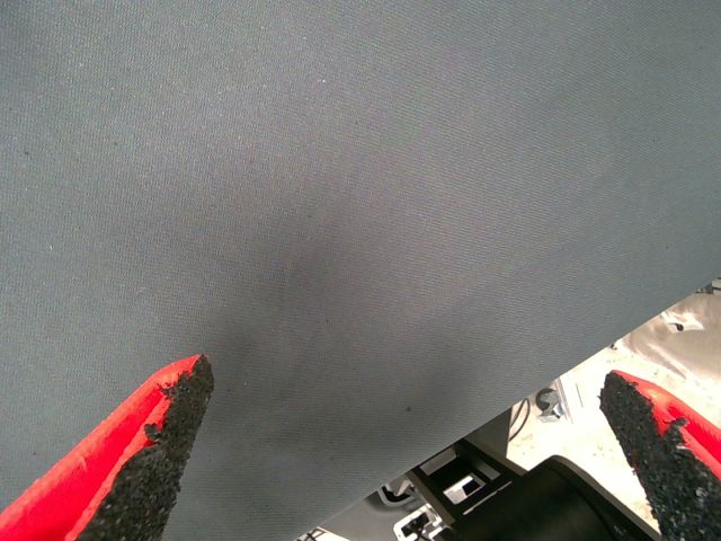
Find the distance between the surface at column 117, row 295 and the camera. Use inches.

5.5 in.

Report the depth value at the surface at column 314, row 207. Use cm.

It's roughly 15.8 cm from the lens.

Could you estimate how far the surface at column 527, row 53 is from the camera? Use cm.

Somewhere near 17.7 cm.

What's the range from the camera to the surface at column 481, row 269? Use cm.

I'd say 18.5 cm.

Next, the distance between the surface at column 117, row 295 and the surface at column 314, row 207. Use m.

It comes to 0.071 m.

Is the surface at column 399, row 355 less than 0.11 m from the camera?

no

